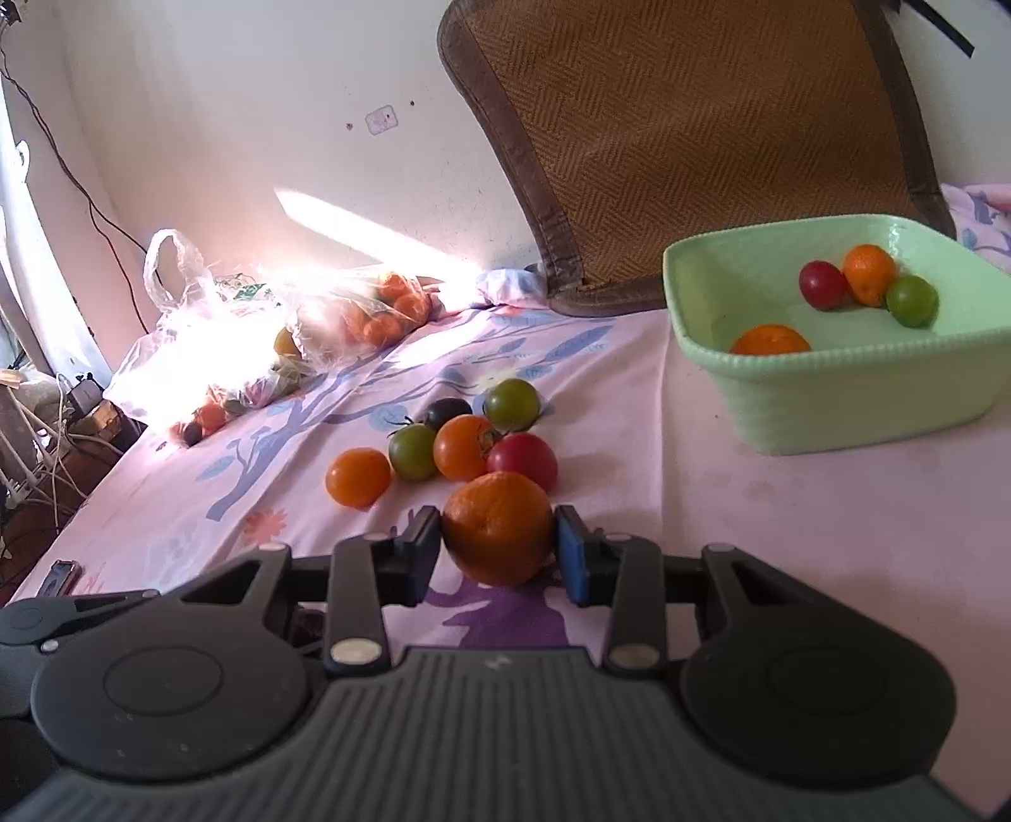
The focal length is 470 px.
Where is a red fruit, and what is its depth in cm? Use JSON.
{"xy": [524, 454], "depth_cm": 19.1}
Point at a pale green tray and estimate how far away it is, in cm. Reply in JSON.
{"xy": [876, 380], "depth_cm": 12.0}
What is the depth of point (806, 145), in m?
0.274
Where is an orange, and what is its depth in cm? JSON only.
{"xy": [496, 520], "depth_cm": 12.6}
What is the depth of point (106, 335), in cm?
59.4
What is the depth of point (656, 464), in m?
0.186
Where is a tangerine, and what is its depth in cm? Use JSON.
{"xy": [359, 475], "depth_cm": 22.7}
